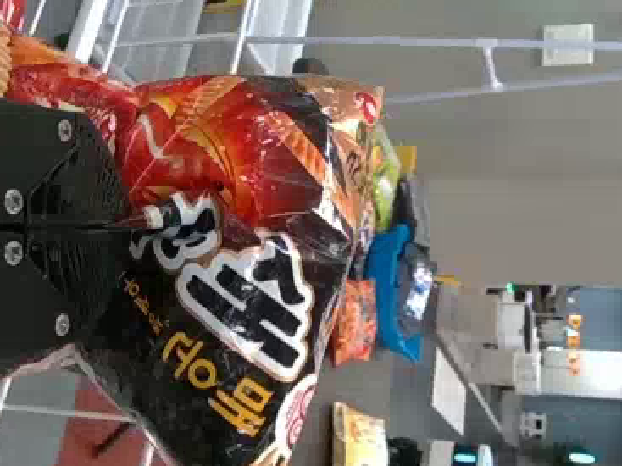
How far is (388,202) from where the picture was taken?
1431 millimetres

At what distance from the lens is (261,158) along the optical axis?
18.9 cm

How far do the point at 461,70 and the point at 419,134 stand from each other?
0.197 metres

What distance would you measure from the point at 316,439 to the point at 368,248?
397mm

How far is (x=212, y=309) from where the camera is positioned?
0.573 ft

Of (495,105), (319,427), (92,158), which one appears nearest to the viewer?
(92,158)

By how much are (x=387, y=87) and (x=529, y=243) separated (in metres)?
0.619

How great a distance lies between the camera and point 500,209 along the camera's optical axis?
1.736 meters

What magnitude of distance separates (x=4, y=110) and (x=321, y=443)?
1141 mm

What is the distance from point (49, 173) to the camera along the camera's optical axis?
0.480ft

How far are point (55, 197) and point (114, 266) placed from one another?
32mm

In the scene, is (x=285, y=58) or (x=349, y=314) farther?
(x=285, y=58)

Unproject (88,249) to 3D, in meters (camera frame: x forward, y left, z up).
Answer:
(0.164, 0.053, -0.004)

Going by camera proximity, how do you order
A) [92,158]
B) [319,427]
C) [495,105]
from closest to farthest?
[92,158]
[319,427]
[495,105]

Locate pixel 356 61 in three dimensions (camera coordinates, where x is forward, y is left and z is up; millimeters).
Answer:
(1804, -125, 466)

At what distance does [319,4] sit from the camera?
2.009 meters

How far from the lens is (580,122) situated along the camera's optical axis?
1541 mm

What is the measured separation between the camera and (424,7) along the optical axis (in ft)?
6.051

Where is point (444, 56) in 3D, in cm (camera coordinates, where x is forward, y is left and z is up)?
(170.3, -34.6, 45.8)

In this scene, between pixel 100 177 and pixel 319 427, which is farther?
pixel 319 427

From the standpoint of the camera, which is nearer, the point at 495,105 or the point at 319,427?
the point at 319,427

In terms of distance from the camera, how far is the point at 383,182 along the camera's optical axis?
55.22 inches

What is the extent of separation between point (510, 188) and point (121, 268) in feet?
5.132
